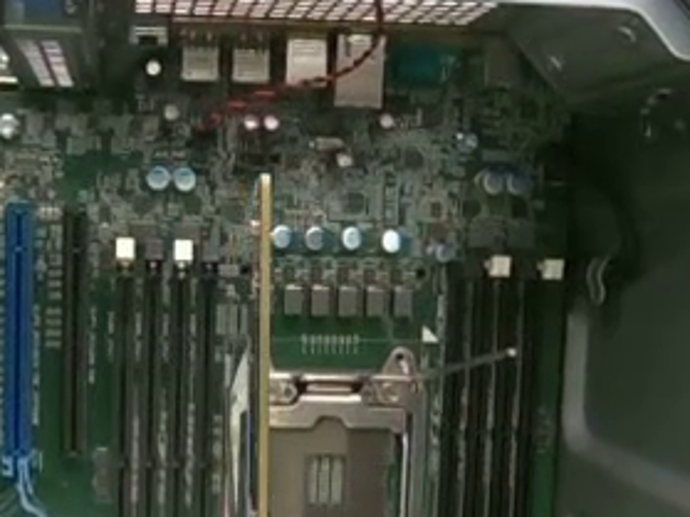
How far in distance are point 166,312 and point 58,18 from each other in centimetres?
14.1

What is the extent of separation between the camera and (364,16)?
12.99 inches

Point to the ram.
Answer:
[263, 446]

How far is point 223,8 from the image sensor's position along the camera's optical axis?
310 mm

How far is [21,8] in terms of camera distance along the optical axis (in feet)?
0.780

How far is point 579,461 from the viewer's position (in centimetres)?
38.2

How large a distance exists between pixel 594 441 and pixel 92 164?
21.2 centimetres

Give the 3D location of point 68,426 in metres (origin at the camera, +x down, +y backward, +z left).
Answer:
(0.062, -0.347, 0.102)

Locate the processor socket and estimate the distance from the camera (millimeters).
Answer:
(337,488), 372 millimeters

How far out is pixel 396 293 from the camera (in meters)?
0.371

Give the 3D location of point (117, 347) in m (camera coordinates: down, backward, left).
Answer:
(0.033, -0.352, 0.084)

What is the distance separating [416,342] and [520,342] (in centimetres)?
4.0

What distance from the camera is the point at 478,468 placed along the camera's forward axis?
38.3 cm

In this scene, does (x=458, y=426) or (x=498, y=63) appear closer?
(x=498, y=63)

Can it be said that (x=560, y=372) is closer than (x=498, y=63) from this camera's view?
No

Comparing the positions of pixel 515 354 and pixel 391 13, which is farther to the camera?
pixel 515 354

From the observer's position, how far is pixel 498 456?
1.252ft

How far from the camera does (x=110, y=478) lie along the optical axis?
0.353 meters

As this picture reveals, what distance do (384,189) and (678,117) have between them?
10.4cm
